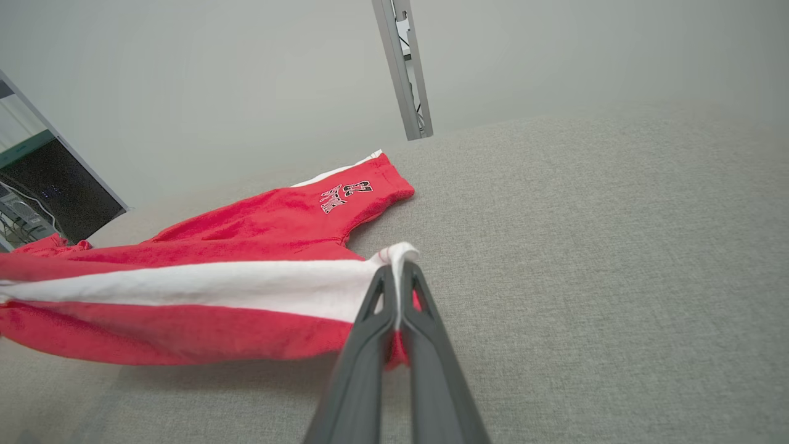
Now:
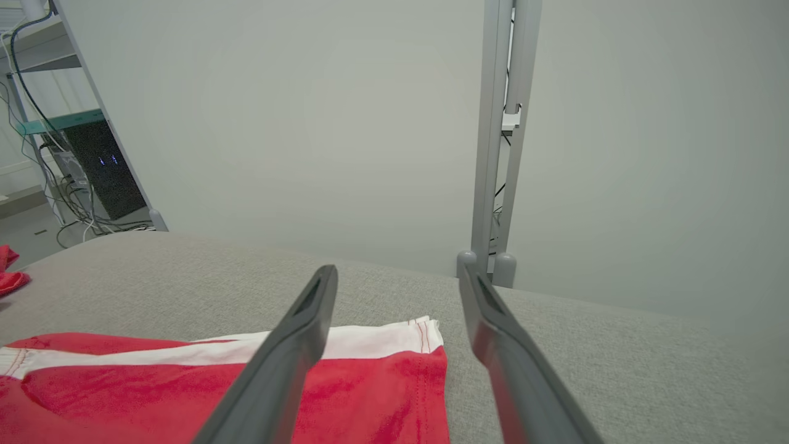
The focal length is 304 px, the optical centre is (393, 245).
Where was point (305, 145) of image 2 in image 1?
[257, 109]
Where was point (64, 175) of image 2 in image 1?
[13, 220]
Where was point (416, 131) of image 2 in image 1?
[343, 72]
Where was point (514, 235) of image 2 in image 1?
[437, 136]
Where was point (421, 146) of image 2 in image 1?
[350, 84]
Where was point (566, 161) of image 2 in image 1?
[455, 67]
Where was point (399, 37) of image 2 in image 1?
out of view
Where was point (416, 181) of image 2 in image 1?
[355, 113]
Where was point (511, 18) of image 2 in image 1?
out of view
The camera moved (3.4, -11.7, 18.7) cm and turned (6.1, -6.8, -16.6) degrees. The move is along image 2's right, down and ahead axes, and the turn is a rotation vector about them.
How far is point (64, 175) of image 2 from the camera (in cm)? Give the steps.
Same point in image 1: (13, 220)
Lens distortion: too large to triangulate
Depth by eye ≈ 146.5 cm
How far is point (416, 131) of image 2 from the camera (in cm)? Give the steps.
Same point in image 1: (343, 72)
Lens distortion: small
Without the rotation = (343, 72) rotated by (-6.1, 6.8, 16.6) degrees = (425, 111)
Parallax in y = 111 - 131 = -20 px
Pixels from centre = 111 - 245 = -134 px
Depth = (focal length · move down - pixels from centre · move ahead) / parallax = (304 · (-11.7) - (-134) · 18.7) / (-20) = (-3556.8 - (-2505.8)) / (-20) = -1051 / (-20) = 52.5 cm
